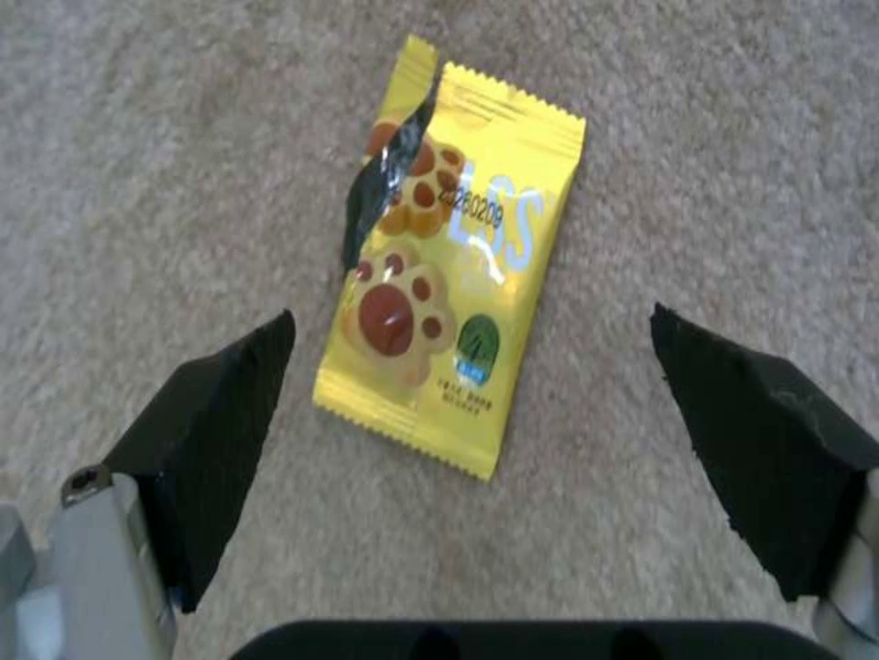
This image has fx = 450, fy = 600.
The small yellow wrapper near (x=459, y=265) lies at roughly 12.4 centimetres from the camera.
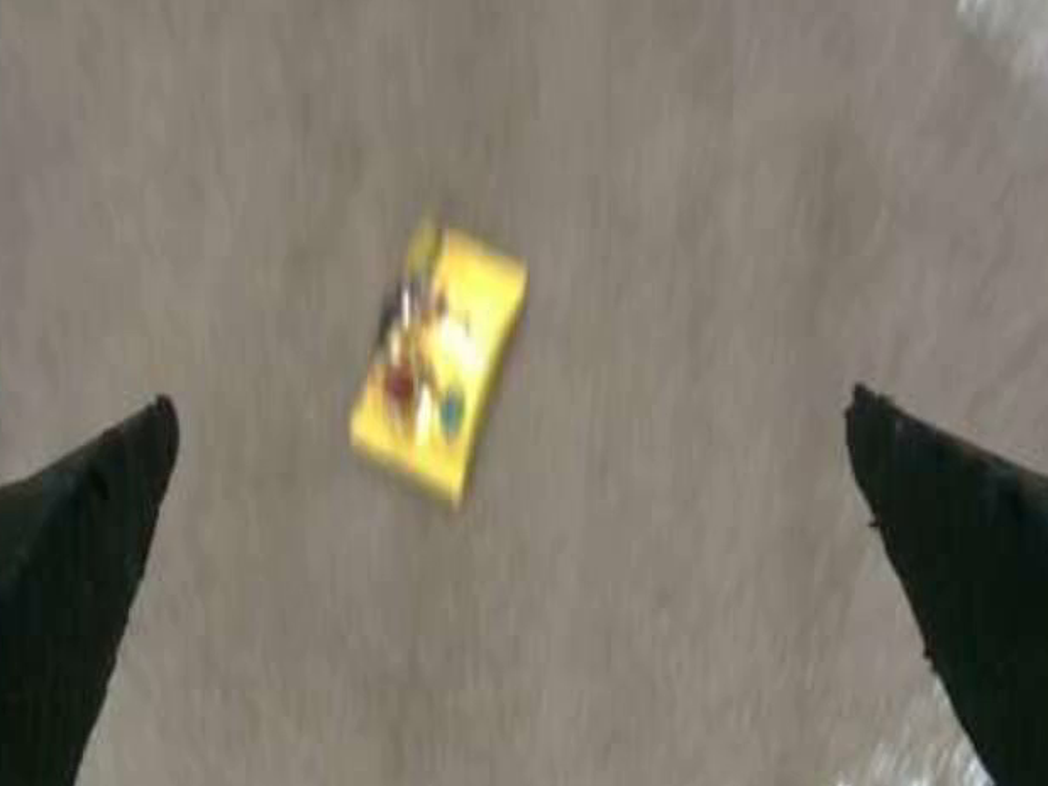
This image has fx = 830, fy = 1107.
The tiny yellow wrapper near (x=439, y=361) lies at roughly 37.7 centimetres from the camera.
